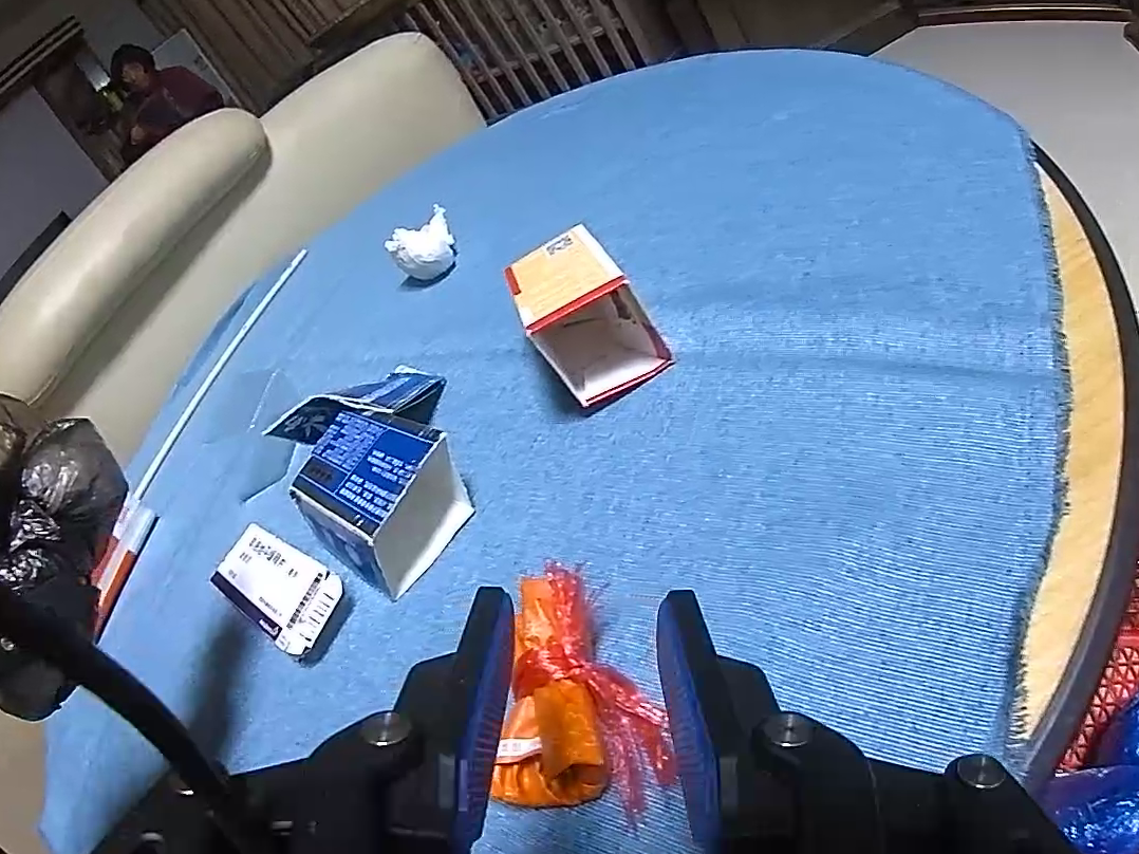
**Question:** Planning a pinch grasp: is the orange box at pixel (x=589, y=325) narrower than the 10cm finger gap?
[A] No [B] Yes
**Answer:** [B]

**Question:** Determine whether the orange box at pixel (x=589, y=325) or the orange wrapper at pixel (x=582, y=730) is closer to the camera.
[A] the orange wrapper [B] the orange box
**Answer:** [A]

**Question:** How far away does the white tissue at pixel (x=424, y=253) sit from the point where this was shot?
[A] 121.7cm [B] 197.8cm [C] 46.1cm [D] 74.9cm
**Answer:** [C]

